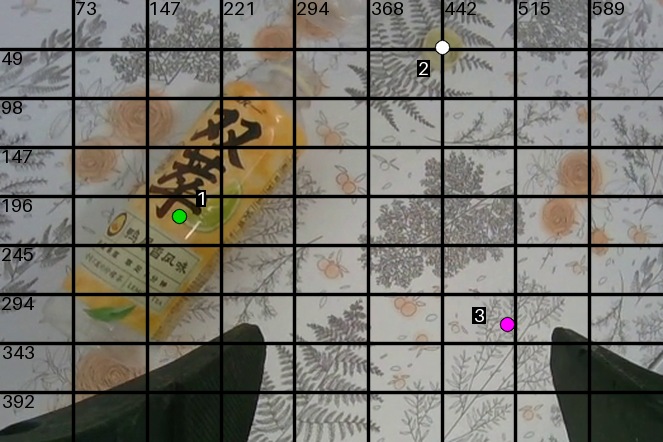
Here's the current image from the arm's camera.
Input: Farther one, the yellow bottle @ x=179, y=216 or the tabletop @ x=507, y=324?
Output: The tabletop
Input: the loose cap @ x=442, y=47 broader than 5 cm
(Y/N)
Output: N
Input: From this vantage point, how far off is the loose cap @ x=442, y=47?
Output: 38.4 cm
